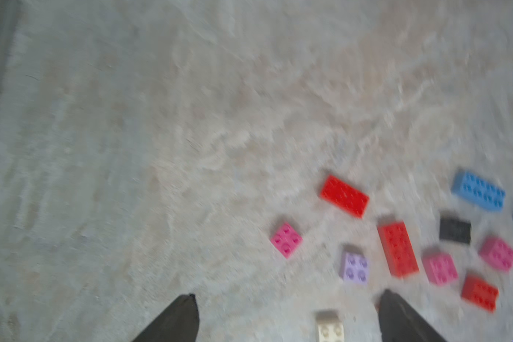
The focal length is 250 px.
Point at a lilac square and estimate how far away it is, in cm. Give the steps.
Pixel: (354, 265)
Opposite edges: (342, 266), (368, 270)
Apparent size = sqrt((368 - 342)^2 + (270 - 266)^2) = 26 px
Actual size: about 3.5 cm
Distance = focal length * actual size / apparent size = 250 * 3.5 / 26 = 33.7 cm
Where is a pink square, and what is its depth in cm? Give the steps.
Pixel: (497, 253)
Opposite edges: (489, 265), (507, 243)
Apparent size = sqrt((507 - 489)^2 + (265 - 243)^2) = 28 px
Actual size: about 3.7 cm
Distance = focal length * actual size / apparent size = 250 * 3.7 / 28 = 33.0 cm
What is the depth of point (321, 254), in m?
0.33
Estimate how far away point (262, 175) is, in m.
0.35
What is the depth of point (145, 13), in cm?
38.5
